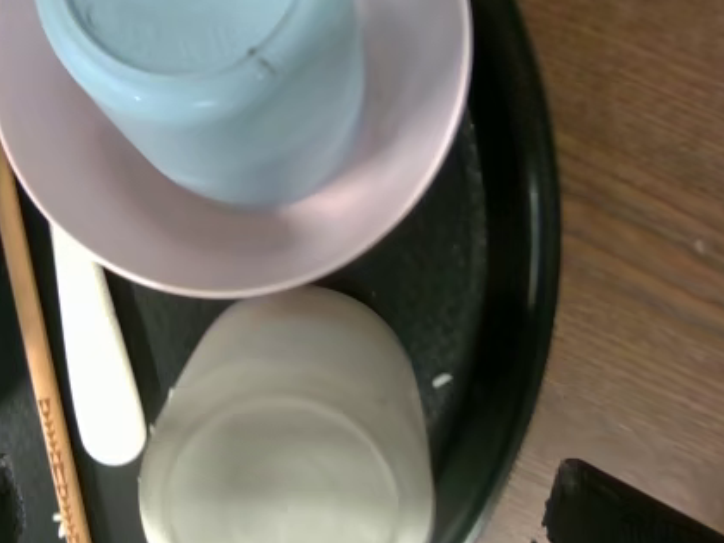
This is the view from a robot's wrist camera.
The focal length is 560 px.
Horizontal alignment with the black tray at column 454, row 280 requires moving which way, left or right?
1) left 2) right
2
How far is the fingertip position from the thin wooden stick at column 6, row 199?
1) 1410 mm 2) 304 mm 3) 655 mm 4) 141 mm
4
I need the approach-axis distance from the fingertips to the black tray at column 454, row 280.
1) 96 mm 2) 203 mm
1
